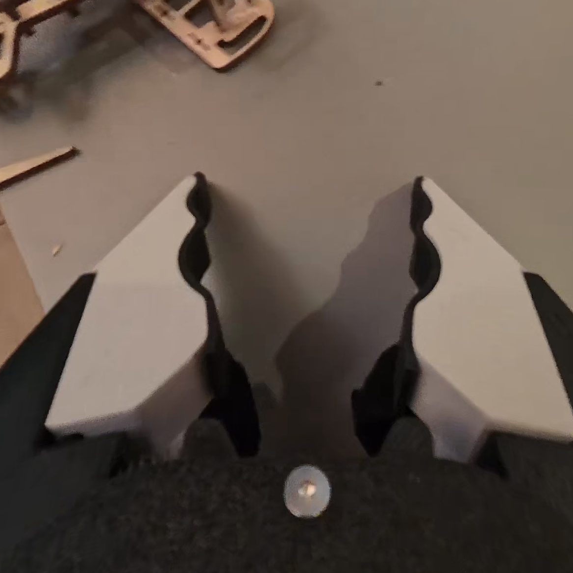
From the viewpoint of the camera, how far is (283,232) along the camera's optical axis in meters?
0.15

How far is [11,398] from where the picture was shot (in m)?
0.07

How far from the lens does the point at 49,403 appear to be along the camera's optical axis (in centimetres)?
7.1

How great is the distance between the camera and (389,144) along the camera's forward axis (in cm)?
14.8

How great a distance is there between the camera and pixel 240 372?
5.77 inches

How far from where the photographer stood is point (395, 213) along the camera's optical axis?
146 millimetres

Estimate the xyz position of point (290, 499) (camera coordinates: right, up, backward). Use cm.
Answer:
(0.1, -2.6, -5.6)

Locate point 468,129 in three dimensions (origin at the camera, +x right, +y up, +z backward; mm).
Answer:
(74, 64, -146)

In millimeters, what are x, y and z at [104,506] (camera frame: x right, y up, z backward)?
(-22, -26, -56)

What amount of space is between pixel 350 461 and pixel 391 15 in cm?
17.5

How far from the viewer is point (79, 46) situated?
0.16 metres

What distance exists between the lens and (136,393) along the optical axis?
71mm

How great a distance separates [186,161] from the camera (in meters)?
0.15
